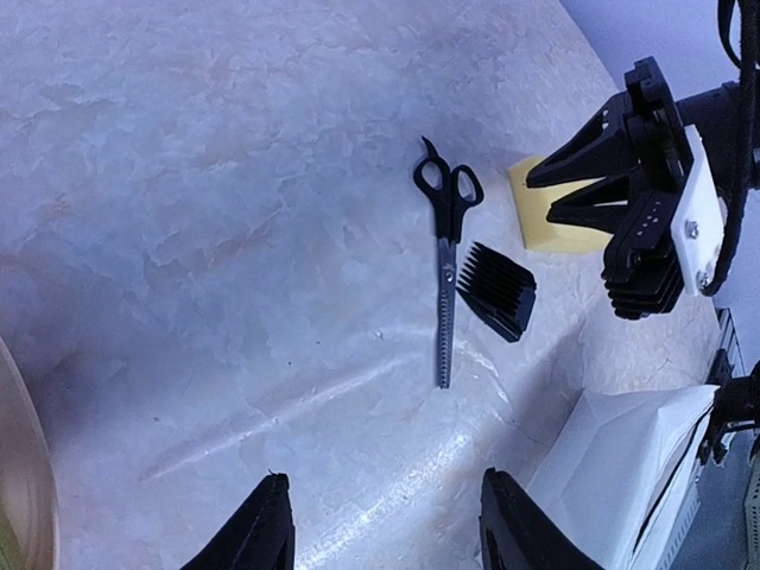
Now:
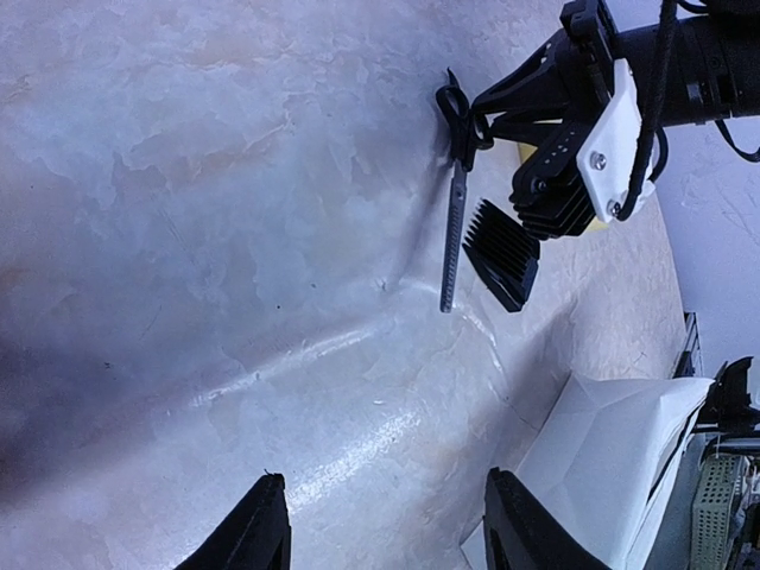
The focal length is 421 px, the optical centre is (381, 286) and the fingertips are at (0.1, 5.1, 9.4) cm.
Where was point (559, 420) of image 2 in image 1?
[567, 437]
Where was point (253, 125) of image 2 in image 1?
[254, 213]
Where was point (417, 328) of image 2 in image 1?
[416, 368]
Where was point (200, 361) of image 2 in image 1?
[228, 411]
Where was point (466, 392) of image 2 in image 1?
[469, 420]
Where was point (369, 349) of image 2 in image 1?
[373, 390]
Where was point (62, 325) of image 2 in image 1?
[118, 391]
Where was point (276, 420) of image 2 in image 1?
[294, 455]
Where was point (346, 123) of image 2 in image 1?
[335, 196]
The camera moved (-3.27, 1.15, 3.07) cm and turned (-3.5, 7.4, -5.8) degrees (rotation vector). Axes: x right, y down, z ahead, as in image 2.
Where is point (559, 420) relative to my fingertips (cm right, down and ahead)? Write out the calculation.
Same point in image 1: (567, 437)
Lens distortion: significant, but it mostly cancels in the depth
With the camera's turn undone = (567, 437) rotated by (3.5, -7.4, 5.8) degrees = (489, 417)
Parallax in x = 489 - 559 = -70 px
Pixels from centre = 489 - 381 = 108 px
Depth = (focal length * move right - pixels from centre * move ahead) / parallax = (421 * (-3.27) - 108 * 3.07) / (-70) = (-1376.67 - 331.56) / (-70) = -1708.23 / (-70) = 24.4 cm
Right of the camera ~ 11.5 cm
Down from the camera ~ 8.7 cm
From the fingertips = (right, down, depth) - fingertips = (11.5, 8.7, 24.4) - (0.1, 5.1, 9.4) = (11.4, 3.6, 15.0) cm
Between the fingers? no
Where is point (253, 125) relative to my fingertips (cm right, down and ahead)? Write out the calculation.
Same point in image 1: (254, 213)
Lens distortion: too large to triangulate
Depth by eye ~ 16.9 cm
Right of the camera ~ -5.6 cm
Down from the camera ~ -7.0 cm
From the fingertips = (right, down, depth) - fingertips = (-5.6, -7.0, 16.9) - (0.1, 5.1, 9.4) = (-5.7, -12.1, 7.5) cm
Between the fingers? no
